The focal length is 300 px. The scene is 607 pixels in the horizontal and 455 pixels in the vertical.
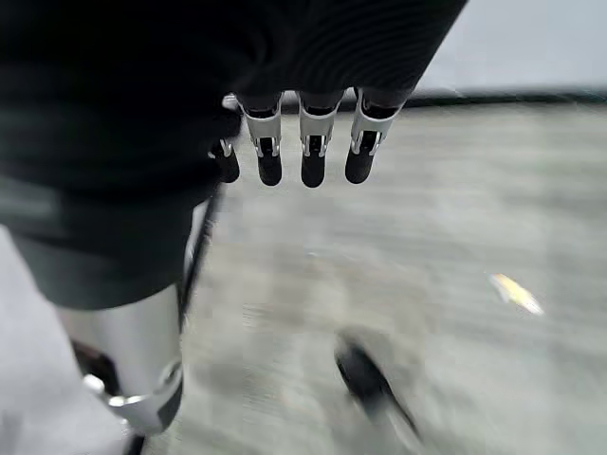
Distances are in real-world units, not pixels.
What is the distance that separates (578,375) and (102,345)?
685mm

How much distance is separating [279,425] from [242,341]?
0.599ft

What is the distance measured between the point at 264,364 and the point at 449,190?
21.60 inches

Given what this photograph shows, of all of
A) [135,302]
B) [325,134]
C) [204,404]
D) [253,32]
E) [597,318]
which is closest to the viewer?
[253,32]

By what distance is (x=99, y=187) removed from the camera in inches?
1.95

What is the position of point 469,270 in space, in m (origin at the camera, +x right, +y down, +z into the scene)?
(0.353, 0.056, 0.585)

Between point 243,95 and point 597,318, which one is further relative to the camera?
point 597,318

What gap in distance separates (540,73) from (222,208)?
74.8 cm

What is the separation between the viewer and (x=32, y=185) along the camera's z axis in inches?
1.88

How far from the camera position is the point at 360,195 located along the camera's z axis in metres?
0.710

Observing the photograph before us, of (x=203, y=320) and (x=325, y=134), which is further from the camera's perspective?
(x=203, y=320)

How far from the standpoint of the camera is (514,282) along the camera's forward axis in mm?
555

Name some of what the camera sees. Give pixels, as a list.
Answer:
- small yellow scrap [515,292]

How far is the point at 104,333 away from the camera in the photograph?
0.262ft

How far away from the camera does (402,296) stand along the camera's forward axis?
60.7 cm

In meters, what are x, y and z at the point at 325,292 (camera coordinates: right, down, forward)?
(0.082, 0.112, 0.658)

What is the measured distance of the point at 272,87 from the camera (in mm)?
85

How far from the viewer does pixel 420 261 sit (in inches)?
24.39
